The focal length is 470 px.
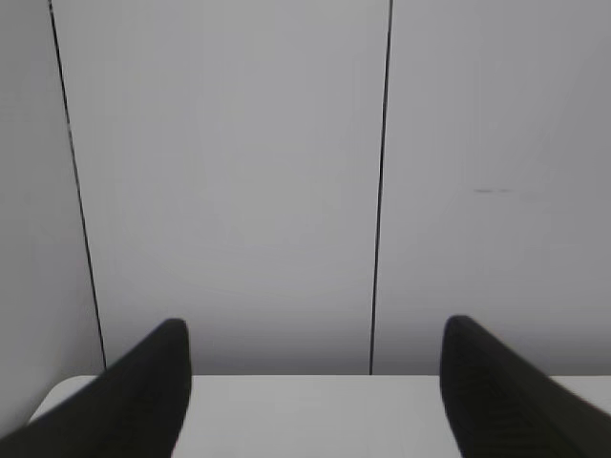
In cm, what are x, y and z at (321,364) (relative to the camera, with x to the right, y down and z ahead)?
(2.1, 20.4, 63.9)

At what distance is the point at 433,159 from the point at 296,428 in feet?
1.09

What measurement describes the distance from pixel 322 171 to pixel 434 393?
11.23 inches

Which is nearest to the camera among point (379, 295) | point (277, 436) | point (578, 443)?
point (578, 443)

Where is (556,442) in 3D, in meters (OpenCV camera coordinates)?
(0.037, 0.033, 0.069)

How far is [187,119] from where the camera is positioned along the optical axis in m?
0.55

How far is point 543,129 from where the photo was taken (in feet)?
1.76

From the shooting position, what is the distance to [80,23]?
0.52 meters

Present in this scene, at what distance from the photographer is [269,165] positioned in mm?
561

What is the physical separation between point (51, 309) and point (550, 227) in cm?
60.3

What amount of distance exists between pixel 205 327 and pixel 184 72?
0.33 m

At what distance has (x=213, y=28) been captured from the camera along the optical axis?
0.51 metres

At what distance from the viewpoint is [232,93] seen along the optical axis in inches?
21.01

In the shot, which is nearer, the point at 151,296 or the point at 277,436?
the point at 277,436

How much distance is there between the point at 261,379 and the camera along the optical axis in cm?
56.0

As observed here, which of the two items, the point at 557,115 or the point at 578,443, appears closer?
the point at 578,443

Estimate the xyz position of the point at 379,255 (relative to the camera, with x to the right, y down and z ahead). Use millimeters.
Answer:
(94, 53, 594)

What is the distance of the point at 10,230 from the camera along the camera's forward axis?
486mm

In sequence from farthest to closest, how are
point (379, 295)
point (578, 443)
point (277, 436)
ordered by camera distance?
point (379, 295)
point (277, 436)
point (578, 443)

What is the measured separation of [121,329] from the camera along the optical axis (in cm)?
64.6

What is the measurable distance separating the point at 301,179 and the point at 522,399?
0.49 metres

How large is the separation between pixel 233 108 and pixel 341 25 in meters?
0.15

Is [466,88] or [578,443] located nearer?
[578,443]
